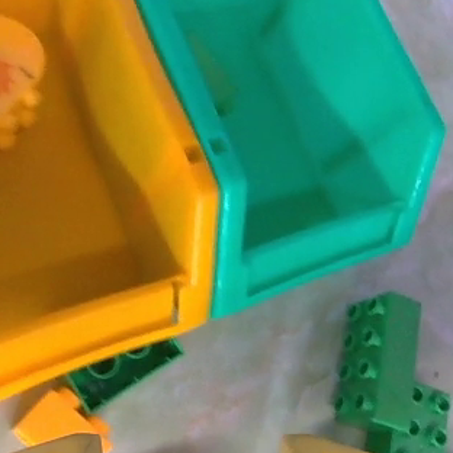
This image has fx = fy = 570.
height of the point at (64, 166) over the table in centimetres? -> 0.0 centimeters.
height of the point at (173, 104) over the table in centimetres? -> 7.8 centimeters.
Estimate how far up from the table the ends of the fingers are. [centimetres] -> 16.0 centimeters.
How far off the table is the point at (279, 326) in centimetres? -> 0.0 centimeters.
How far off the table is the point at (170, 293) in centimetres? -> 4.5 centimeters.
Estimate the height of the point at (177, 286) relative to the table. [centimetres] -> 4.7 centimeters.
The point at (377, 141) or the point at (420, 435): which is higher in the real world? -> The point at (377, 141).
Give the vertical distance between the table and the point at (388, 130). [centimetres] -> 5.7 centimeters.
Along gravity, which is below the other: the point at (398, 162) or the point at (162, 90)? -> The point at (398, 162).
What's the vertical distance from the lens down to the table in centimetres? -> 25.4 centimeters.
